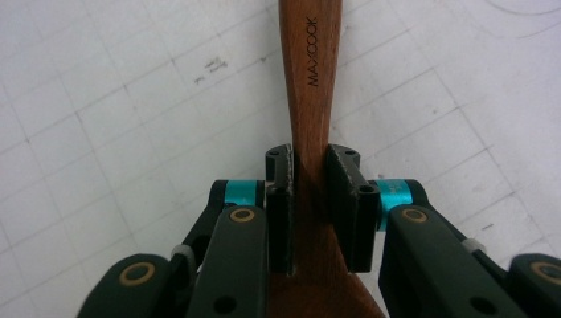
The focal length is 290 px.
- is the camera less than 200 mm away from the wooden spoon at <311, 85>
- yes
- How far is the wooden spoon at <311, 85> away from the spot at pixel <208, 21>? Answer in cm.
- 6.8 cm
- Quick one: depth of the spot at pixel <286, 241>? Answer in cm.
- 7.4 cm
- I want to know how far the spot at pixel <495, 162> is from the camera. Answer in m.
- 0.113 m
